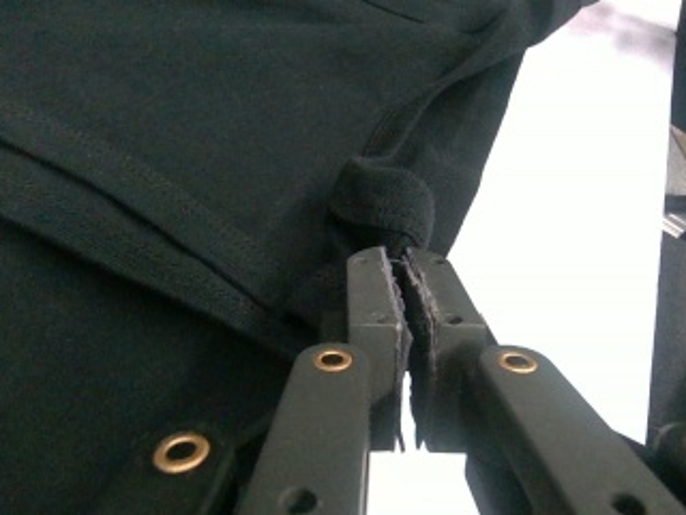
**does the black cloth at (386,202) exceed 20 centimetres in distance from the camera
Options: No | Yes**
No

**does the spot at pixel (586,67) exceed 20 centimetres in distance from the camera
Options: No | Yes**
Yes

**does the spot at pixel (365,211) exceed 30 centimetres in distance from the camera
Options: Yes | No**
No

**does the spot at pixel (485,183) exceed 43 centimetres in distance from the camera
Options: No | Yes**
No

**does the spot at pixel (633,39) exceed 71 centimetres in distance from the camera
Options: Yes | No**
No

